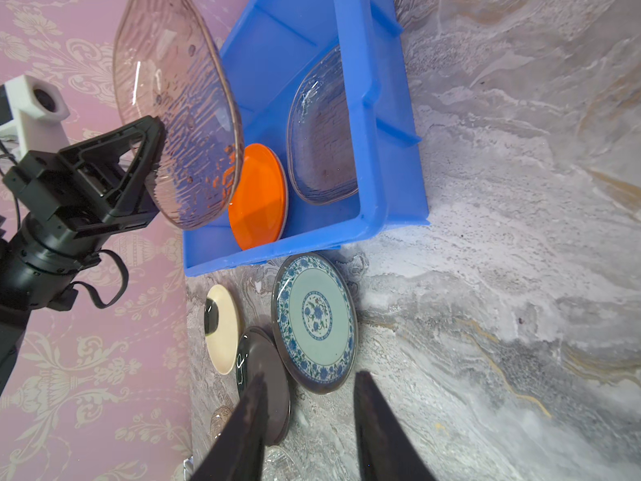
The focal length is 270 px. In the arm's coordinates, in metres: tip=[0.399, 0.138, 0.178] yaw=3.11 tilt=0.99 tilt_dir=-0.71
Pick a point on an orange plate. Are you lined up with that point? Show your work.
Orange plate: pixel (259, 200)
Where the gripper would land if it went straight down: (480, 321)
Offset right in the picture ≈ -0.278 m
Offset up in the picture ≈ 0.122 m
Picture right, in the arm's axes = (cos(yaw), sin(yaw)) = (cos(3.11), sin(3.11)) = (-1.000, 0.032)
Picture up, in the arm's axes = (-sin(yaw), cos(yaw)) = (-0.032, -1.000)
Move = offset right × picture right + offset up × picture up = -0.278 × (-1.000, 0.032) + 0.122 × (-0.032, -1.000) = (0.274, -0.131) m
Goal = tip + move = (0.399, 0.138) + (0.274, -0.131) = (0.673, 0.007) m
Distance to move = √(0.274² + (-0.131)²) = 0.304 m
Lined up (within 0.02 m)? 0.304 ≥ 0.02, so no
